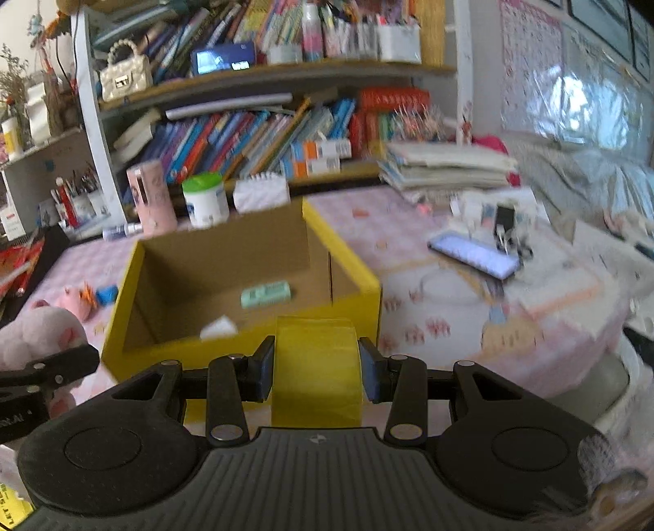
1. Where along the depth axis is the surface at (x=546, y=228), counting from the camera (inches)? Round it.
20 in.
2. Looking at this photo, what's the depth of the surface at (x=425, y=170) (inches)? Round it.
22 in.
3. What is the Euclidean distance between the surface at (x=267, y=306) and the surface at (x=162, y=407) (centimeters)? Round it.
36 cm.
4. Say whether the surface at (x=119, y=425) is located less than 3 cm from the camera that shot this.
No.
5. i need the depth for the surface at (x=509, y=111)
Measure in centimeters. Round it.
99 cm.
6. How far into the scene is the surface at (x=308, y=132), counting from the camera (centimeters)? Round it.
73 cm.
